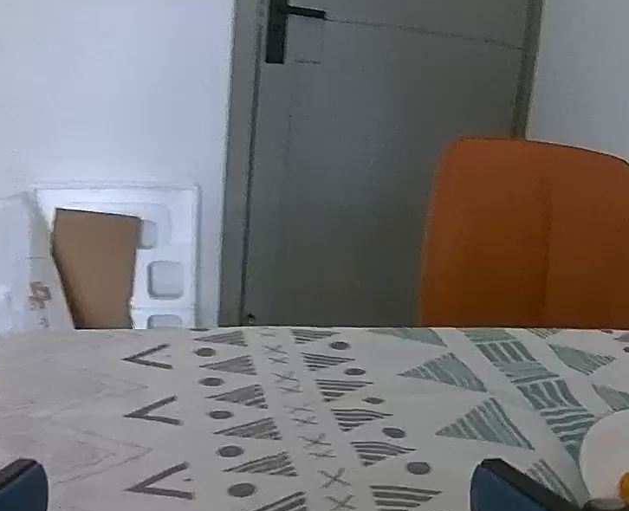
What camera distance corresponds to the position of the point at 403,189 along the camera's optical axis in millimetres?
1873

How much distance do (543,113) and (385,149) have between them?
0.485 metres

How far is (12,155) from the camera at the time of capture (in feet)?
5.317

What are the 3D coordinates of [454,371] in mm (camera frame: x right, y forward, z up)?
(129, 575, -104)

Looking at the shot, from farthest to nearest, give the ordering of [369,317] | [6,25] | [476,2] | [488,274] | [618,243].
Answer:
[369,317] > [476,2] > [6,25] > [618,243] > [488,274]

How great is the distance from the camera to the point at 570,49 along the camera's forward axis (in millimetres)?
1626

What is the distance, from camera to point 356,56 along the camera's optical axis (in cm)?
171.5

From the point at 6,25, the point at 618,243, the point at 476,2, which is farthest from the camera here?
the point at 476,2

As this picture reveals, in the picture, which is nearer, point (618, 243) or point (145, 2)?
point (618, 243)

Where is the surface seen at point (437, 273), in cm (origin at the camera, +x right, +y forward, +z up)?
(15.8, 82.3, -2.1)

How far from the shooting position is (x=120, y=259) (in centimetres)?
172.4

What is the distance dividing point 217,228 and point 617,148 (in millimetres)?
1102

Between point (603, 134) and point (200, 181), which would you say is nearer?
point (603, 134)

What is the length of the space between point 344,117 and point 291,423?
4.572ft

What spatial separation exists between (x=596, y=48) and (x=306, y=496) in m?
1.510

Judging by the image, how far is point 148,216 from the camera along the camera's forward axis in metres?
1.736

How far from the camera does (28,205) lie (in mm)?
1573

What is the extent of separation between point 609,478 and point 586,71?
141.3 centimetres

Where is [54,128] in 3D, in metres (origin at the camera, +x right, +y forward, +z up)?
(-0.695, 1.622, 0.354)

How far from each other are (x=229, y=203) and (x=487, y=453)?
1.413 meters

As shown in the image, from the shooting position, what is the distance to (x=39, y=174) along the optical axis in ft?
5.429

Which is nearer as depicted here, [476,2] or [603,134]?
[603,134]

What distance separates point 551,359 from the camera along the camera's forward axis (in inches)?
24.15
